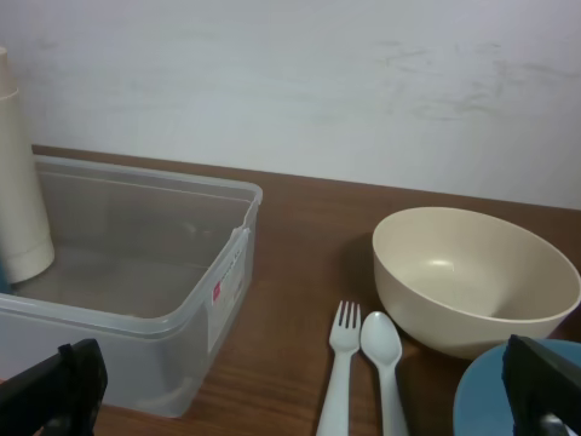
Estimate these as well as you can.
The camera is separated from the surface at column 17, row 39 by 63 centimetres.
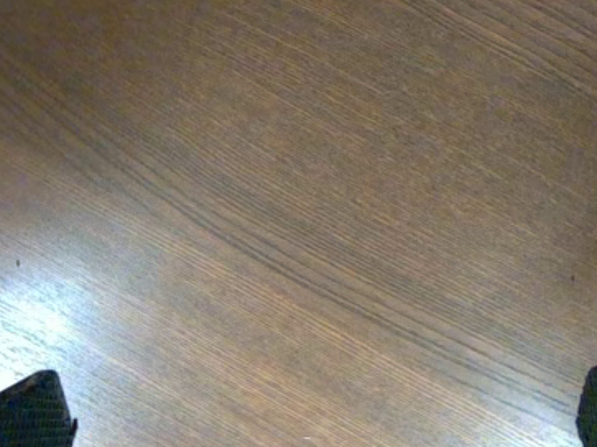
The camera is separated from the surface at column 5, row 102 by 33 centimetres.
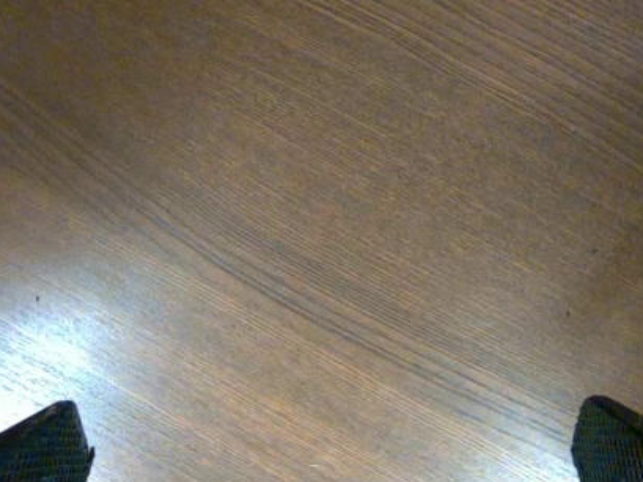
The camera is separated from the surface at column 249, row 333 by 32 centimetres.
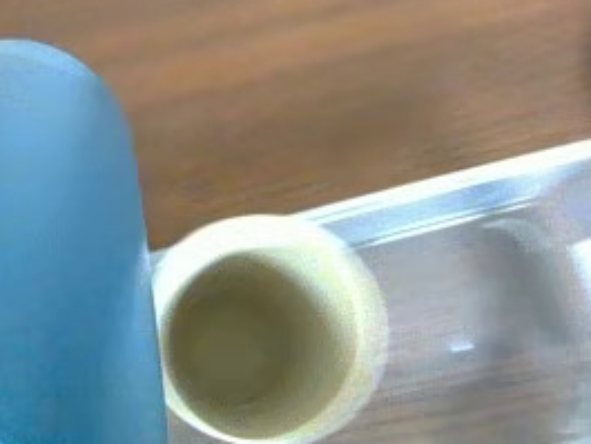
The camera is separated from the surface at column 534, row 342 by 51 centimetres.
